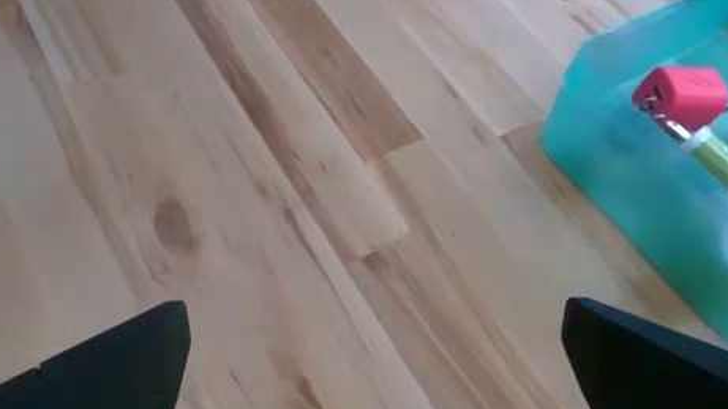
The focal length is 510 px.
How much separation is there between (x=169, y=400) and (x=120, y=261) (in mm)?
165

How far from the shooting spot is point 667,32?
13.87 inches

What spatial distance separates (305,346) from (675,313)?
20.1 cm

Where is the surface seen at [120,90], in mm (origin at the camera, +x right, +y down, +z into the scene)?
(-140, -65, 289)

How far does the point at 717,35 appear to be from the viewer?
421mm

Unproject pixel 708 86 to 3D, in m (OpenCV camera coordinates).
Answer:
(0.214, -0.073, 0.330)

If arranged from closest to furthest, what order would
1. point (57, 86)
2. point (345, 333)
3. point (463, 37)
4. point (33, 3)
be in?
point (345, 333) → point (57, 86) → point (33, 3) → point (463, 37)

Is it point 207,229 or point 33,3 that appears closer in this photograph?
point 207,229

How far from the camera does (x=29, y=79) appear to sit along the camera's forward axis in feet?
0.92

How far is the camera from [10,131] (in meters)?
0.26

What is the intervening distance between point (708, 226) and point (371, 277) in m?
0.17

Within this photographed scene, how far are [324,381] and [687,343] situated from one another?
0.17 m

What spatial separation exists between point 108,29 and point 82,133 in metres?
0.08

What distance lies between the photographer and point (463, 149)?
314mm

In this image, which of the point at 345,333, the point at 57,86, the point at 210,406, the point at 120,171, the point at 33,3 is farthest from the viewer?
the point at 33,3

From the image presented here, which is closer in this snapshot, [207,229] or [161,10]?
[207,229]

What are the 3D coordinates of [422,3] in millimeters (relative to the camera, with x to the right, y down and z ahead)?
(42, -145, 380)

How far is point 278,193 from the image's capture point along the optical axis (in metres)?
0.27

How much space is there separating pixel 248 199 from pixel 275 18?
144mm

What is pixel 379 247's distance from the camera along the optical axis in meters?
0.27

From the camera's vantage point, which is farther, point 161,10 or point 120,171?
point 161,10

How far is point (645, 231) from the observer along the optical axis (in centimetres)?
28.8

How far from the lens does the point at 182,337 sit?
99mm
